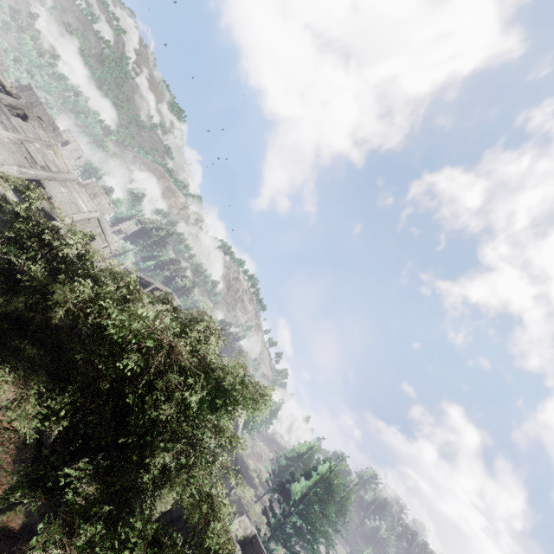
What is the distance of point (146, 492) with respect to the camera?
6.89 meters

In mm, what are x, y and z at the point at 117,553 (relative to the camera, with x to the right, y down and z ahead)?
(-2777, 4809, 4816)

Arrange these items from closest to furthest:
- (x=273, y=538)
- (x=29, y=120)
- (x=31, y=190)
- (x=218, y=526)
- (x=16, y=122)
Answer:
(x=218, y=526) → (x=31, y=190) → (x=16, y=122) → (x=29, y=120) → (x=273, y=538)

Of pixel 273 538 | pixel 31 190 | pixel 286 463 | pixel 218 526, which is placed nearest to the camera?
pixel 218 526

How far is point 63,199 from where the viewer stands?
15727mm

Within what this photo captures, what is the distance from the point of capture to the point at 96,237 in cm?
1808

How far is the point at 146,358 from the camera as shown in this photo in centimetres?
564

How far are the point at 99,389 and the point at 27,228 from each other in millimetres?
5081

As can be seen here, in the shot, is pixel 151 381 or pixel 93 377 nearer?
pixel 151 381

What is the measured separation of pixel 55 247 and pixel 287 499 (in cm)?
2600

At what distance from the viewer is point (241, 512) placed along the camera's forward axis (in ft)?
45.6

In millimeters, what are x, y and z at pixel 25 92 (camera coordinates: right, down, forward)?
(-35802, -26312, 39438)

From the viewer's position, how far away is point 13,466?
10.6 m

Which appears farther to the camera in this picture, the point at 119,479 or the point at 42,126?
the point at 42,126

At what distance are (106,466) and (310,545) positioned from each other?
21.0 meters

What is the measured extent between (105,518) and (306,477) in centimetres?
2385

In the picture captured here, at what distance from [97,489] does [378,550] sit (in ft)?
306

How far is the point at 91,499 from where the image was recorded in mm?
5434

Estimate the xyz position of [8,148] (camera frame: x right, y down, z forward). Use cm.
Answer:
(-1324, -633, 1365)

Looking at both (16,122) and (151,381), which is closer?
(151,381)

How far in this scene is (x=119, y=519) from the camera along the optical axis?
5.36m

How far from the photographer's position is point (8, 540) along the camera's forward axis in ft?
27.2

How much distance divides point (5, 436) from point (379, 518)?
9304 cm
